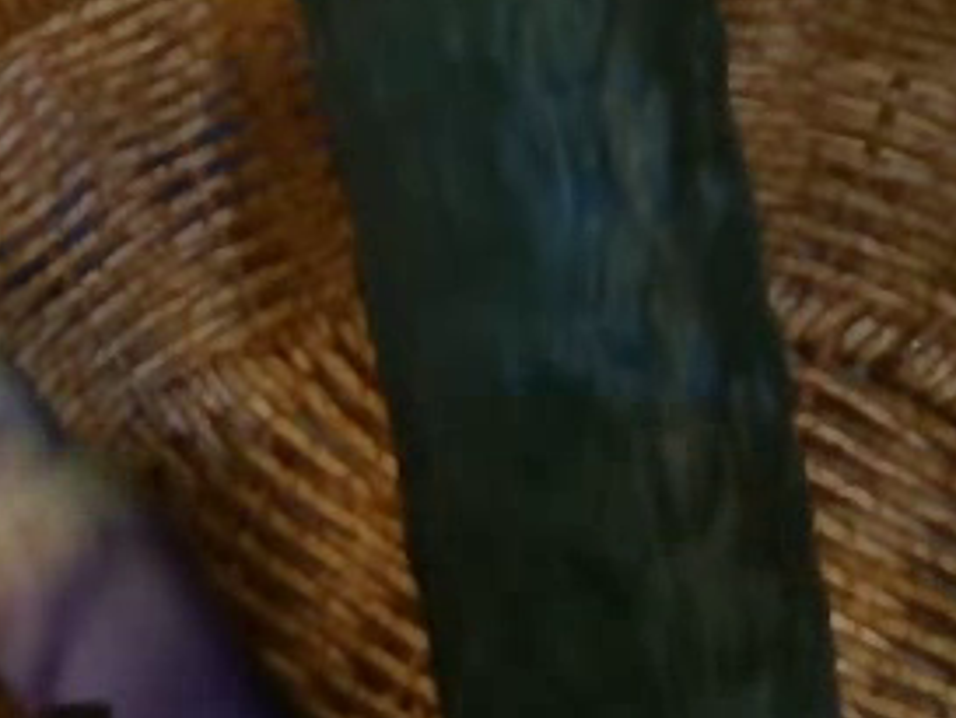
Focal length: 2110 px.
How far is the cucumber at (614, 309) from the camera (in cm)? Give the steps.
Physical span: about 3.5 cm
Edge pixels: (379, 358), (759, 279)
Span in pixels = sqrt((759 - 379)^2 + (358 - 279)^2) = 388 px
Distance from the camera = focal length * physical span / span in pixels = 2110 * 3.5 / 388 = 19.0 cm
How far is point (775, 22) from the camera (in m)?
0.253
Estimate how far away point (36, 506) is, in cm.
26.1
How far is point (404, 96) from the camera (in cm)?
19.2
